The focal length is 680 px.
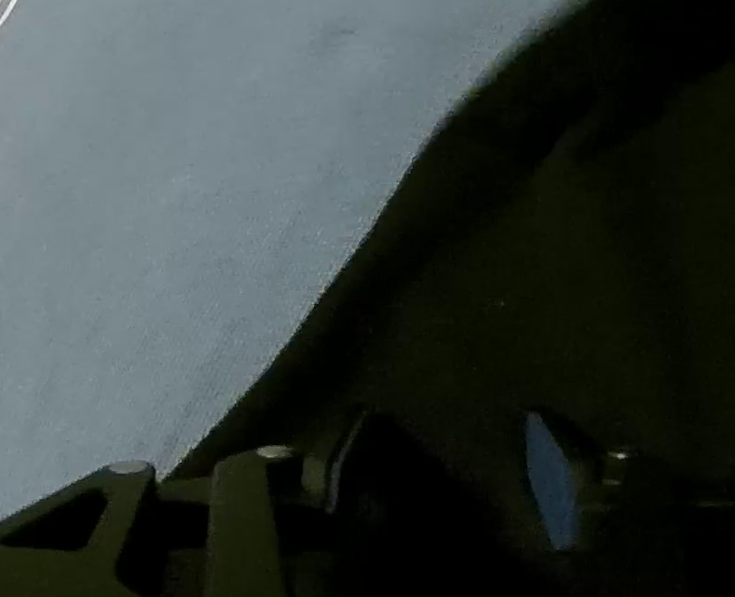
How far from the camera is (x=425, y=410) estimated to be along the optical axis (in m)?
0.167

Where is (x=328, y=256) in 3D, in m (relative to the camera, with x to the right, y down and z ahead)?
(-0.011, -0.011, 0.180)

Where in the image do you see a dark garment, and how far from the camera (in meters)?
(635,214), 0.171 meters

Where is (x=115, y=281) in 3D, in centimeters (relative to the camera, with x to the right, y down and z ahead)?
(-7.4, -0.4, 19.0)

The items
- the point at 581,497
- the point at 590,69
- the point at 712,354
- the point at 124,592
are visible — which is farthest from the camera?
the point at 590,69

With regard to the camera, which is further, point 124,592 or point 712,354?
point 712,354

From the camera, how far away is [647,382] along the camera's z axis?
159 mm

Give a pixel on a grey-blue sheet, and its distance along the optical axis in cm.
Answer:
[237,88], 20.2 cm

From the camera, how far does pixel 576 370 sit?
163mm

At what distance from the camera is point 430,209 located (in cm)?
18.0

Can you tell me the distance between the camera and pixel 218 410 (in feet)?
0.572

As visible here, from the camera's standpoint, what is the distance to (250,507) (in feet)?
0.305

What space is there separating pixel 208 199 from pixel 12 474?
0.335ft

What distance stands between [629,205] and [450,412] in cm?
7.4

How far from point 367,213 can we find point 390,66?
0.158ft

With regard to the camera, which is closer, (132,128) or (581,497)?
(581,497)

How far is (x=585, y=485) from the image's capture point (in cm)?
10.2

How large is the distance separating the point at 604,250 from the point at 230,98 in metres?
0.120

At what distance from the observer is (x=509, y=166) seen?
18.0cm
